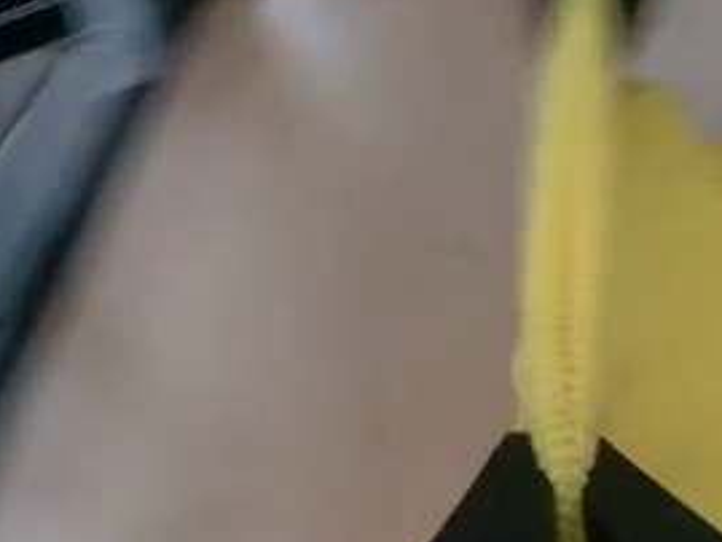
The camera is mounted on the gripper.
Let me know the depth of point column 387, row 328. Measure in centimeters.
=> About 23.8 centimeters.
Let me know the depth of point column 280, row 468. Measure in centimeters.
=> About 21.9 centimeters.
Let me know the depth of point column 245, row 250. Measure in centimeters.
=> About 30.0 centimeters.
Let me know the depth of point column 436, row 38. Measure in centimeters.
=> About 35.1 centimeters.
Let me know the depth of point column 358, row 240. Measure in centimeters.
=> About 27.6 centimeters.
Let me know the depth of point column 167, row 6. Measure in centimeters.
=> About 49.3 centimeters.
